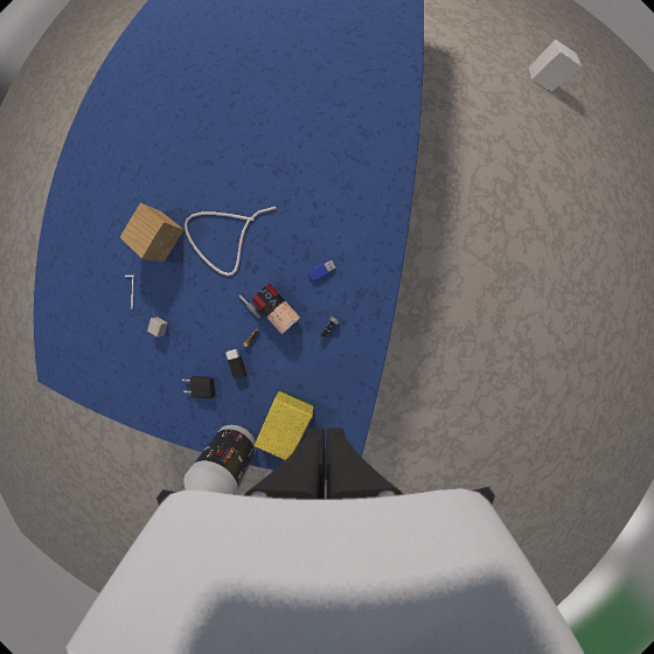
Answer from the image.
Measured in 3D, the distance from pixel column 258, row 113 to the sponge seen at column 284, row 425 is 18.6 inches.
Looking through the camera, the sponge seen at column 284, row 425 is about 14.4 inches away.
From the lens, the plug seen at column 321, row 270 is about 14.6 inches away.
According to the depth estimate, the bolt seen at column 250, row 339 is 15.1 inches from the camera.
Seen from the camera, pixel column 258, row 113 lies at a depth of 13.6 inches.
